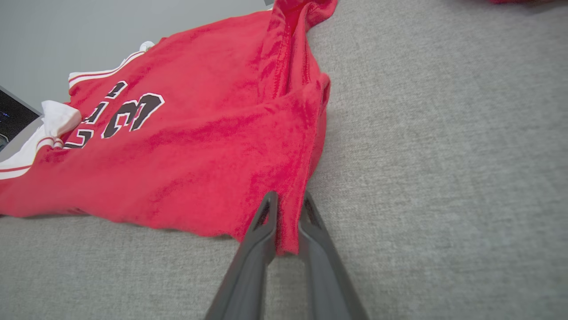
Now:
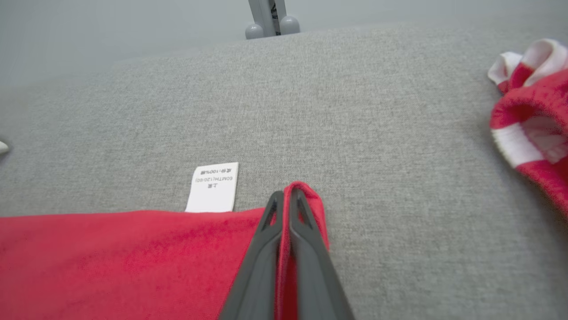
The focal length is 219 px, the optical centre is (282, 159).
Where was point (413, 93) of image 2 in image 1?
out of view
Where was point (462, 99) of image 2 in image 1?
out of view
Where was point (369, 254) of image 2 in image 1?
[345, 24]
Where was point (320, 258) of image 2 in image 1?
on the gripper
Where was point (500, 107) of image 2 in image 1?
out of view
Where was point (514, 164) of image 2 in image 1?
out of view
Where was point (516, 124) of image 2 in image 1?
out of view
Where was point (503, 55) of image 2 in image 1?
out of view
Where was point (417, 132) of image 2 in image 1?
out of view
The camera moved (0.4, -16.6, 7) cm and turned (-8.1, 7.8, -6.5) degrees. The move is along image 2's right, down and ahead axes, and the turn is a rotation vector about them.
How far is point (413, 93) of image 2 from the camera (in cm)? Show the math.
Same point in image 1: out of view, so can't triangulate
Estimated depth ≈ 13.3 cm
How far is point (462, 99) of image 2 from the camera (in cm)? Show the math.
Same point in image 1: out of view, so can't triangulate
Estimated depth ≈ 12.6 cm
